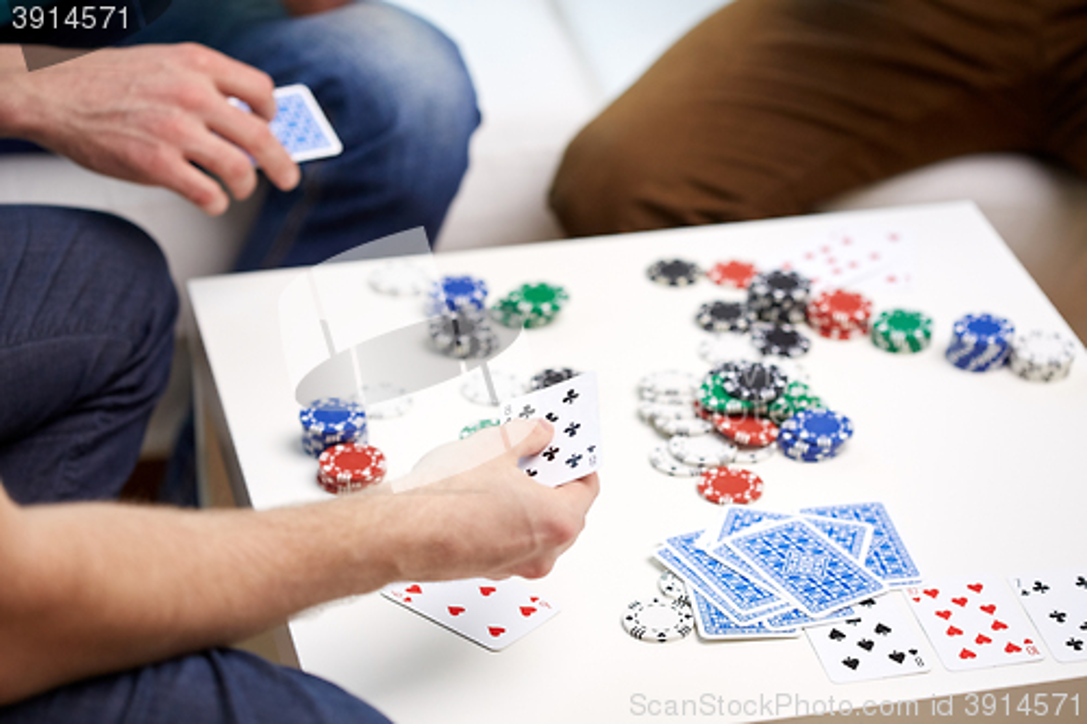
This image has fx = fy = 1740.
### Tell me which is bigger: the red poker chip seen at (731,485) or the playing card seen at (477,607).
the playing card

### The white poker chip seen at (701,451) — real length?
4.0 cm

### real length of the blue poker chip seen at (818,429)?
4.1 cm

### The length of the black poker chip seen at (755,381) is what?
3.9 cm

